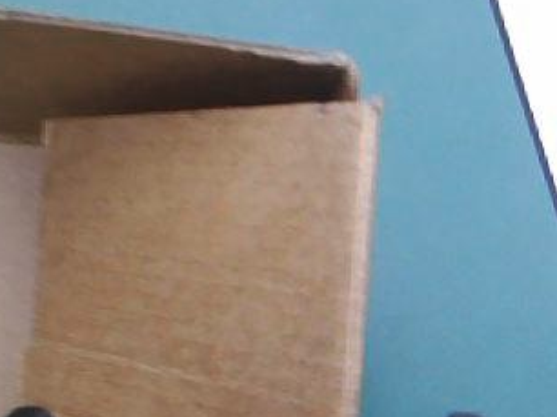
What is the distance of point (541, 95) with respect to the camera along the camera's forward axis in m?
0.293

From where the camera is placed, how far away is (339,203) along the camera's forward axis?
168 mm

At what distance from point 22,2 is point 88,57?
0.115 meters

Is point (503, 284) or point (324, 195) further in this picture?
point (503, 284)

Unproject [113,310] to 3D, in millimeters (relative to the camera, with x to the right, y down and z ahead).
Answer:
(-39, 24, 208)

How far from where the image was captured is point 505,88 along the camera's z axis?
0.291 metres

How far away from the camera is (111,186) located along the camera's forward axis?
214 millimetres

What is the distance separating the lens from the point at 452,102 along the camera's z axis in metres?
0.290

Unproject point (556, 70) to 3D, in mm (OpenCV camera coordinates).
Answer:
(88, -44, 294)

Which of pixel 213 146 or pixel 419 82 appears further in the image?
pixel 419 82

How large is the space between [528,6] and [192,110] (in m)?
0.134

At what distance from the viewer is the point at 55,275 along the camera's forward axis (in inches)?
8.84

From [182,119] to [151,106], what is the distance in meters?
0.022

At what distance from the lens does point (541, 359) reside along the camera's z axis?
284mm

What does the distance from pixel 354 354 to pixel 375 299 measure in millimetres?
118

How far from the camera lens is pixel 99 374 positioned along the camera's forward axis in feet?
0.684

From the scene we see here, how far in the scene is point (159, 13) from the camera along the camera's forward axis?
289 mm

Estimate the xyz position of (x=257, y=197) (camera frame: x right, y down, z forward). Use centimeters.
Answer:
(-0.4, -0.2, 18.1)

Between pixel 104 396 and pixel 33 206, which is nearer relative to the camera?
pixel 104 396

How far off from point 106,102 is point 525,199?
0.139 metres
